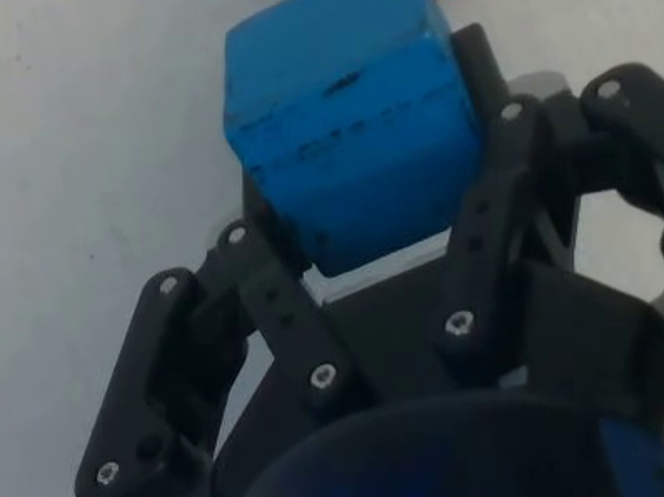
please estimate depth for the spot at pixel (100, 367)
Tell me briefly.
Answer: The depth is 468mm.
Checking: how far is the spot at pixel (596, 271) from my camera right now? Tell me briefly.
Answer: 455mm, roughly.
What is the depth value of the spot at pixel (9, 10)? Tell me briefly.
Answer: It's 359mm away.
How far would I have to move to get from the spot at pixel (27, 74) to the spot at pixel (100, 367) in a straight line? Tell me briefly.
Answer: 154mm
